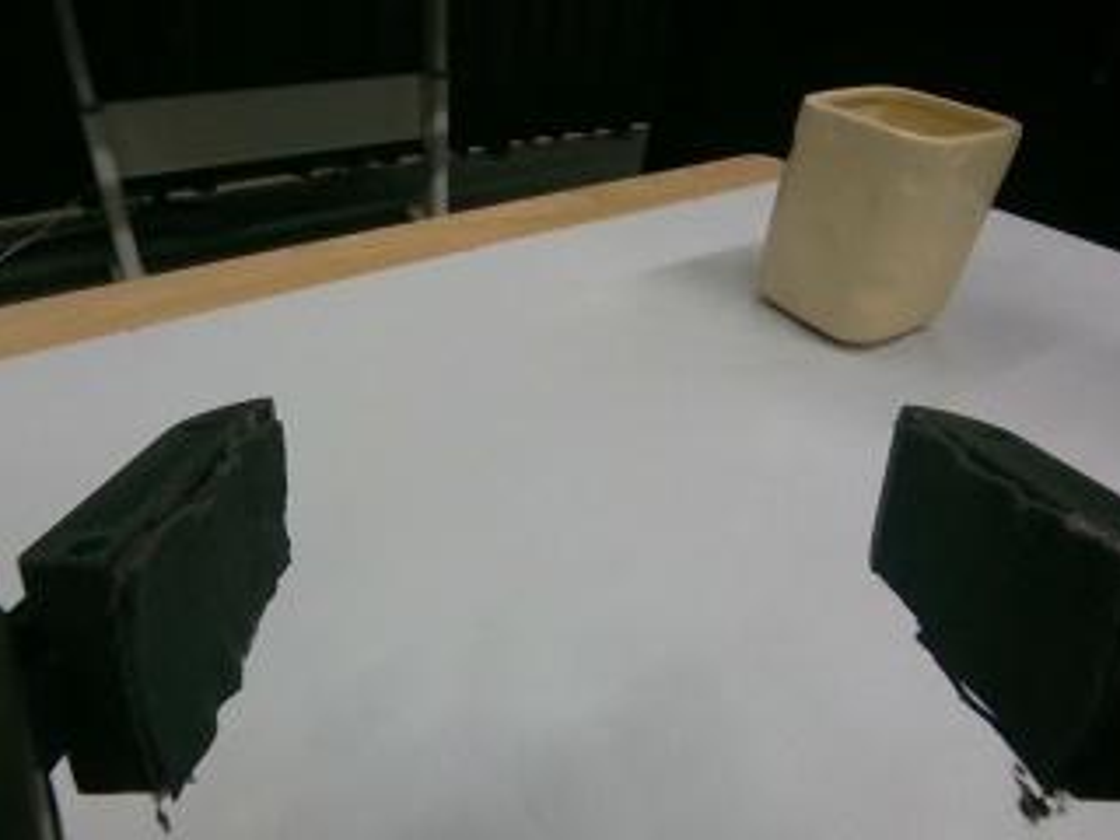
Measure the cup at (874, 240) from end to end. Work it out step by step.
Real size ≈ 14.0 cm
Endpoints: (844, 342), (918, 93)
Size in the image = √((918 - 844)² + (342 - 93)²) = 260 px
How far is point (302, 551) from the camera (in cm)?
26.4
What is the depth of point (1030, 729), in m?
0.075
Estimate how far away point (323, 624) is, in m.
0.241
